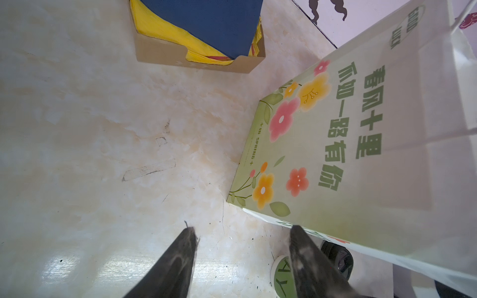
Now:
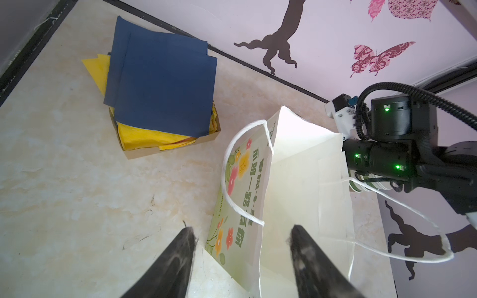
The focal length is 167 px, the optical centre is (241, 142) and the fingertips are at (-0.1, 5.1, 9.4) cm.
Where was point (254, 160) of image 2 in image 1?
[344, 79]
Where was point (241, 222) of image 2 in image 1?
[330, 157]
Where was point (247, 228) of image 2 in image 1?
[351, 164]
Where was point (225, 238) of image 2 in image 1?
[284, 183]
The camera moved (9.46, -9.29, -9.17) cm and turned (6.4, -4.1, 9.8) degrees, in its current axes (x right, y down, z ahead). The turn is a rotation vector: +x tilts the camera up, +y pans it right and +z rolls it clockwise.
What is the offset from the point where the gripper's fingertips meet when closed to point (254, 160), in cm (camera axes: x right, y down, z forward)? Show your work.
In image 1: (344, 79)
Lens distortion: small
Corrected for the turn = (344, 79) rotated by (-6.4, 4.1, -9.8) degrees = (346, 80)
Shift in x = 346 - 254 = 92 px
Pixels from centre = 346 - 241 = 105 px
Depth = (focal length * move right - pixels from centre * move ahead) / shift = (167 * 9.46 - 105 * (-9.17)) / 92 = (1579.82 - (-962.85)) / 92 = 2542.67 / 92 = 27.6 cm
Right of the camera ~ 2.2 cm
Down from the camera ~ 2.8 cm
From the fingertips = (right, down, depth) - fingertips = (2.2, 2.8, 27.6) - (-0.1, 5.1, 9.4) = (2.3, -2.3, 18.2) cm
Between the fingers? no
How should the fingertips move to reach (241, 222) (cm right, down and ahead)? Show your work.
In image 1: (330, 157)
Lens distortion: small
Corrected for the turn = (330, 157) rotated by (-6.4, 4.1, -9.8) degrees = (350, 160)
Shift in x = 350 - 241 = 109 px
Pixels from centre = 350 - 241 = 109 px
Depth = (focal length * move right - pixels from centre * move ahead) / shift = (167 * 9.46 - 109 * (-9.17)) / 109 = (1579.82 - (-999.53)) / 109 = 2579.35 / 109 = 23.7 cm
Right of the camera ~ 0.1 cm
Down from the camera ~ 10.7 cm
From the fingertips = (right, down, depth) - fingertips = (0.1, 10.7, 23.7) - (-0.1, 5.1, 9.4) = (0.2, 5.6, 14.3) cm
Between the fingers? no
